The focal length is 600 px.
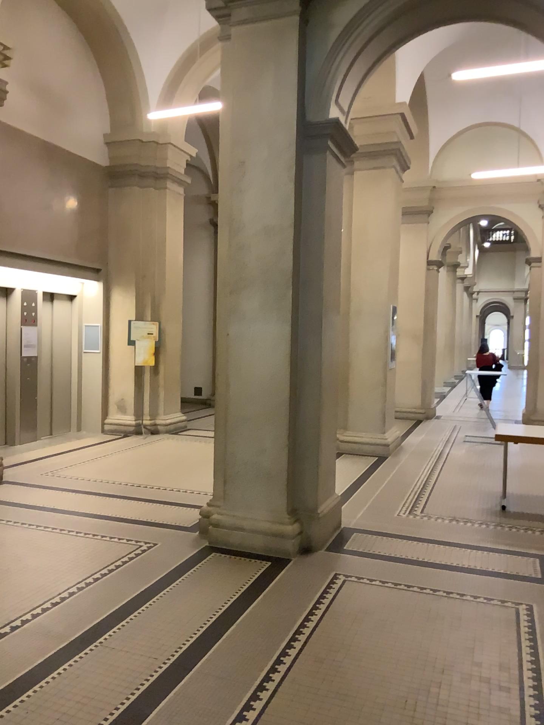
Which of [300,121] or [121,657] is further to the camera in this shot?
[300,121]

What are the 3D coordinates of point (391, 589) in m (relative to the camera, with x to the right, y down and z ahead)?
(0.76, 1.49, 3.82)

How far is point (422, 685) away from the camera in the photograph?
2787 mm

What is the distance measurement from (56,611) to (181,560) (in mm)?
991

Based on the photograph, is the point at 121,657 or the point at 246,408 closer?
the point at 121,657

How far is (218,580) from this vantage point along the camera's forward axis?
389 cm

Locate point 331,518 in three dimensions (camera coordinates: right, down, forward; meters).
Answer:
(0.48, 1.30, 4.77)

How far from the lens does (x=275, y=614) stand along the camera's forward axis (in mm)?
3441

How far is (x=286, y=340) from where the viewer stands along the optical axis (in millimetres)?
4457

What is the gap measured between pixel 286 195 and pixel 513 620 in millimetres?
3130

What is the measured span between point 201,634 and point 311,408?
6.17 ft

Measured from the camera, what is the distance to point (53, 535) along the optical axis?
4.60 meters

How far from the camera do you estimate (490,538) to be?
4727 mm

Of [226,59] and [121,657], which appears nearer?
[121,657]

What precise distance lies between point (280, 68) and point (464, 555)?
382 cm

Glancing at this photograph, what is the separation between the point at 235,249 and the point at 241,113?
1028 millimetres

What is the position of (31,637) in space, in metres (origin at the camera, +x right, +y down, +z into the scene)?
(-1.24, 1.47, 3.12)

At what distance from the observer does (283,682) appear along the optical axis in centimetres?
280

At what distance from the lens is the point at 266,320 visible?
4508mm

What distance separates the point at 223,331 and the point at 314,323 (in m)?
0.72

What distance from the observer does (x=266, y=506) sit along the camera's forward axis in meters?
4.55
